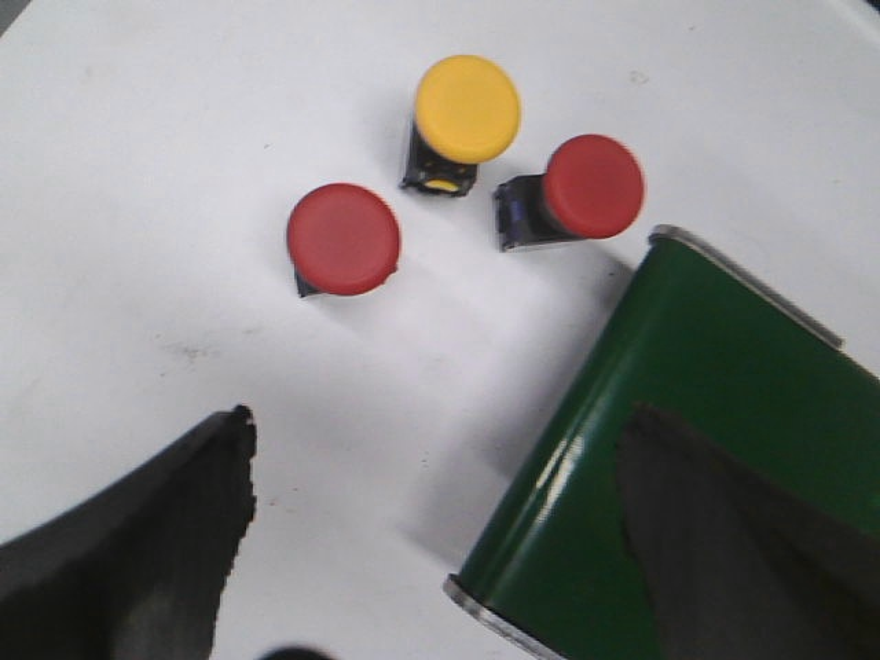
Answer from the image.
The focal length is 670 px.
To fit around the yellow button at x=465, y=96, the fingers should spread 3.7 centimetres.
